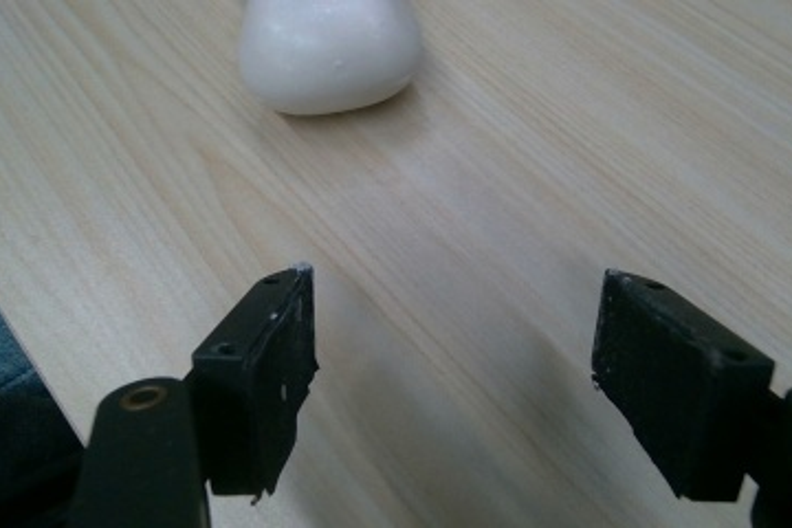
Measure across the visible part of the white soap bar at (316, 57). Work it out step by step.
True size ≈ 4.8 cm
Edges: (240, 57), (419, 57)
Size in pixels = 419 - 240 = 179 px
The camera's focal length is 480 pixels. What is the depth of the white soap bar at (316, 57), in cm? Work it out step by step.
Distance = focal length * true size / size in pixels = 480 * 4.8 / 179 = 12.9 cm
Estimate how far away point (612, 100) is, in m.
0.149
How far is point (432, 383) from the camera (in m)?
0.122
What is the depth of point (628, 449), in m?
0.115
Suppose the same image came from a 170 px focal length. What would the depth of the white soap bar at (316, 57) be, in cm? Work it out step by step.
Distance = focal length * true size / size in pixels = 170 * 4.8 / 179 = 4.6 cm
